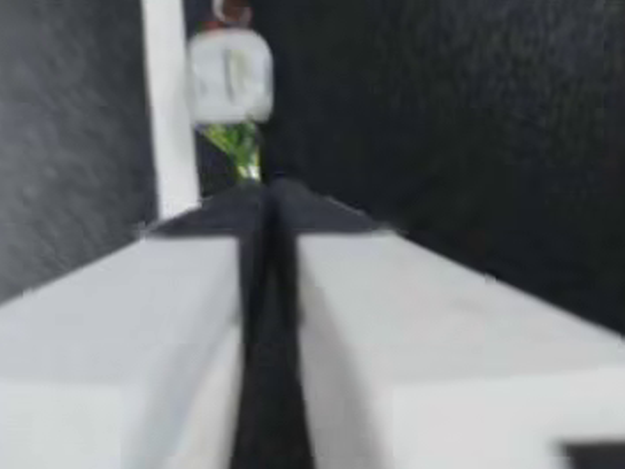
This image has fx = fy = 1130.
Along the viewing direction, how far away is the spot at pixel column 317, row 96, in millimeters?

roughly 279 millimeters

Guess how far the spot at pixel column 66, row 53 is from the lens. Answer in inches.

roughly 11.0 inches

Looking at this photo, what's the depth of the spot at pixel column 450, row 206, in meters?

roughly 0.276 meters

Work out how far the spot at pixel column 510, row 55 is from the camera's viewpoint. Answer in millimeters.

roughly 279 millimeters

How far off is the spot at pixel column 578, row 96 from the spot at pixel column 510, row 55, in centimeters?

roughly 1.9 centimeters

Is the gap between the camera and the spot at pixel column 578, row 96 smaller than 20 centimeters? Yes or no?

no

